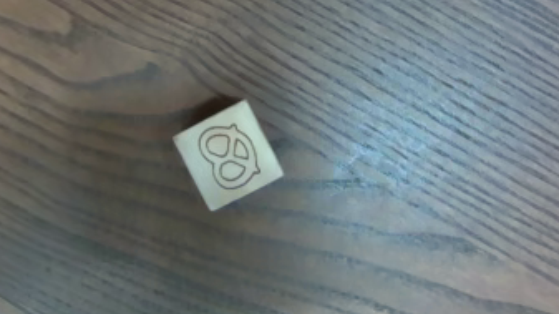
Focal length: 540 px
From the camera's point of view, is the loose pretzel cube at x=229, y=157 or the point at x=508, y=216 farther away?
point at x=508, y=216
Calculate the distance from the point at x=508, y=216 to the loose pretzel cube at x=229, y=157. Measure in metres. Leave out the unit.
0.118
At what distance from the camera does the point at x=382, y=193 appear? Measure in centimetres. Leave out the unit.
22.7
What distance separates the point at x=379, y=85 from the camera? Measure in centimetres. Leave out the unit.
22.3
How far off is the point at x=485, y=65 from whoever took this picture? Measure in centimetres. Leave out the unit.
22.5
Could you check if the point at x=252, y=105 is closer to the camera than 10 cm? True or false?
false
